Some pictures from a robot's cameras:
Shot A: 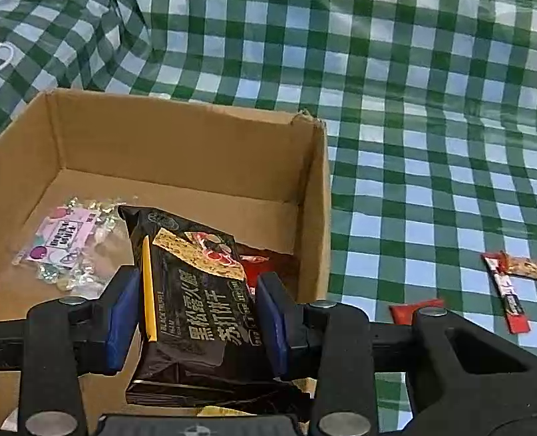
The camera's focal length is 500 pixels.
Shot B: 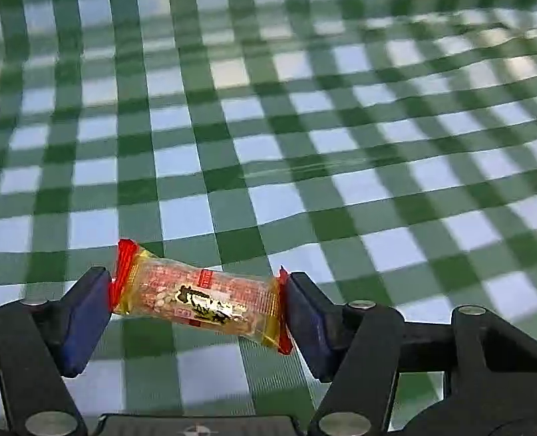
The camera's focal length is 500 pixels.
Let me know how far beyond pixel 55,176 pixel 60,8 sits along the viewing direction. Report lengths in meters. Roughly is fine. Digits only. 0.08
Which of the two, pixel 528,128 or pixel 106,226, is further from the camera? pixel 528,128
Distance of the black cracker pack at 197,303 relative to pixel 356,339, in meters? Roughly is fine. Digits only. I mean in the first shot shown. 0.06
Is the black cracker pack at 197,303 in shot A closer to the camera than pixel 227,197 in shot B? Yes.
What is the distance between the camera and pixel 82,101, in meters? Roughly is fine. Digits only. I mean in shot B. 0.41
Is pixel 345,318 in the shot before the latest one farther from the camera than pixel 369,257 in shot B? No.
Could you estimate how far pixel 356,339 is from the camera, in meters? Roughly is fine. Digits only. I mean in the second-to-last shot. 0.09
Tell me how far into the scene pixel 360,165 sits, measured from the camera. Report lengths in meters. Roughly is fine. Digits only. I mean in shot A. 0.61
